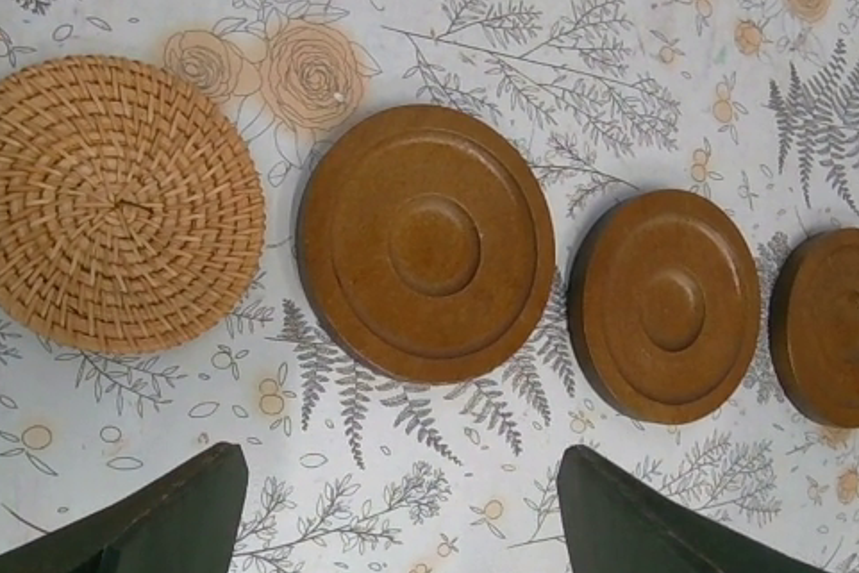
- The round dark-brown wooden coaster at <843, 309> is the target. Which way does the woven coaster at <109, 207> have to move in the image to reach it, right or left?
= right
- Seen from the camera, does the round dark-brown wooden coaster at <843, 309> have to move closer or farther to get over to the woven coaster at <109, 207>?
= closer
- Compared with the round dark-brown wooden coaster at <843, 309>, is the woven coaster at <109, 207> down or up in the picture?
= up
